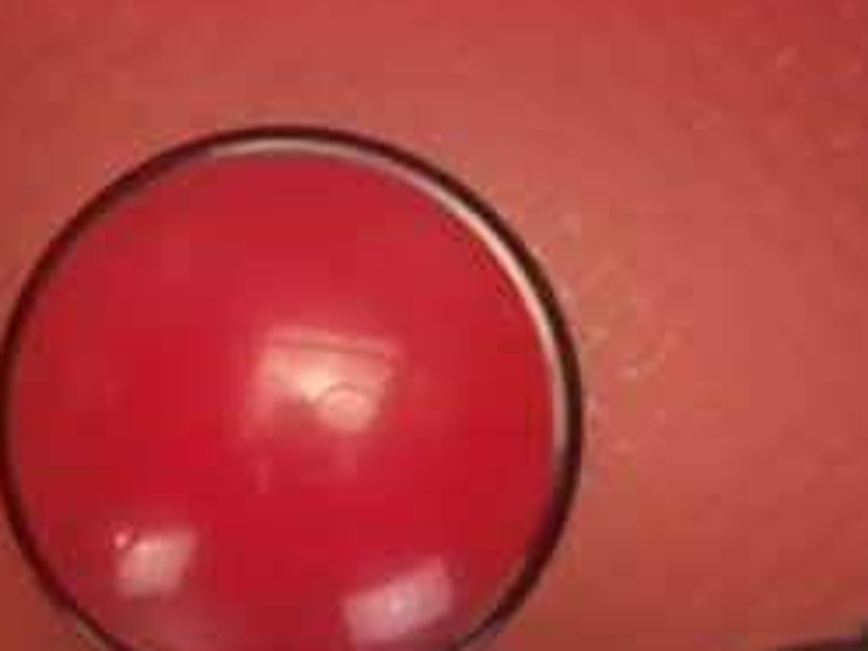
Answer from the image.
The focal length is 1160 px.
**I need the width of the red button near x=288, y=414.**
Best guess: 7.5 centimeters.

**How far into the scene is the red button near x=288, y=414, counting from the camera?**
Somewhere near 14.7 centimeters.

